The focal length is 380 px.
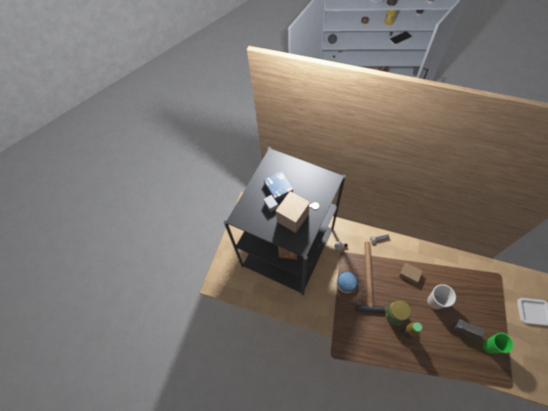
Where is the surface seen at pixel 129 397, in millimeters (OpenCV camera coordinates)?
(-791, 1054, 2098)

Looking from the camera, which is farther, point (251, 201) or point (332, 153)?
point (332, 153)

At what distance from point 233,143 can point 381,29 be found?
130.4cm

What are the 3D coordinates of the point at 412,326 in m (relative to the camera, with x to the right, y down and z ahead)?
(0.506, 0.443, 1.402)

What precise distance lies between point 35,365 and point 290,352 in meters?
1.46

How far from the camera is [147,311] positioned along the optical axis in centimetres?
230.9

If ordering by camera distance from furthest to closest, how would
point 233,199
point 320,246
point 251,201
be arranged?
point 233,199 → point 320,246 → point 251,201

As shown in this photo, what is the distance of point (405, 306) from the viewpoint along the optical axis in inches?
57.60

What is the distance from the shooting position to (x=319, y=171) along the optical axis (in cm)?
133.4

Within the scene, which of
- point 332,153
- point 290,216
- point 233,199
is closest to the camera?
point 290,216

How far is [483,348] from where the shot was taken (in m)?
1.47

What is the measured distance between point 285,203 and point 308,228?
0.12m

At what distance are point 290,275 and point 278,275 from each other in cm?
5.0

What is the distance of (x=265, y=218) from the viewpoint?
126.3 cm

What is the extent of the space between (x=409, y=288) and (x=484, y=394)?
3.139 ft

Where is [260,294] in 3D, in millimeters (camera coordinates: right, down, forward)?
(-56, 374, 1612)

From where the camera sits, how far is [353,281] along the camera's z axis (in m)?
1.58

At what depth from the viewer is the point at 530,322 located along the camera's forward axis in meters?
1.49

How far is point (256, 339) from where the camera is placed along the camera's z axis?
7.232 feet

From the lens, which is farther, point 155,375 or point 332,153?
point 155,375

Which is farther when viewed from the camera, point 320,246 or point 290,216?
point 320,246

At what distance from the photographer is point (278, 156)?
137.2 centimetres

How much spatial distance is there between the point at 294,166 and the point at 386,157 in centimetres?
60.9
